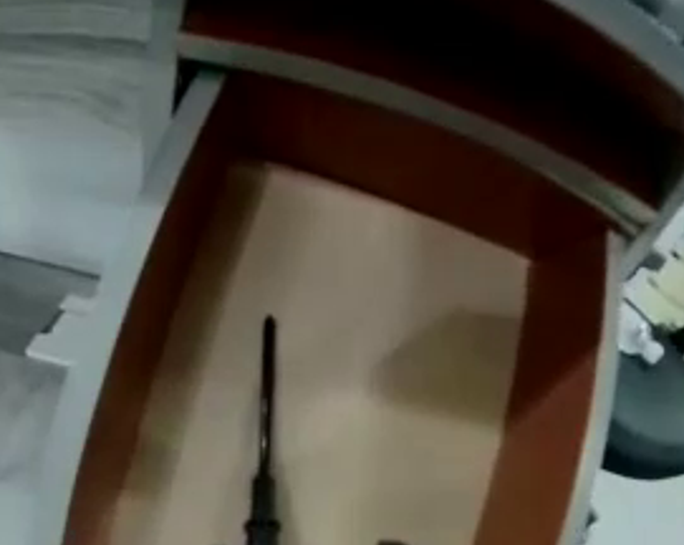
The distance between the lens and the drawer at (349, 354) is 0.17 m.
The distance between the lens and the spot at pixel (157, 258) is 0.12 m.
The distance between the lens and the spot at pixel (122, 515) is 0.12 m.
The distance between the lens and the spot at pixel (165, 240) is 0.12 m.
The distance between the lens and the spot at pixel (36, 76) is 0.12 m.
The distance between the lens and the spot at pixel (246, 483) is 0.14 m.
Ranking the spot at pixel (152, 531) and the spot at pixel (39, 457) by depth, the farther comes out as the spot at pixel (39, 457).
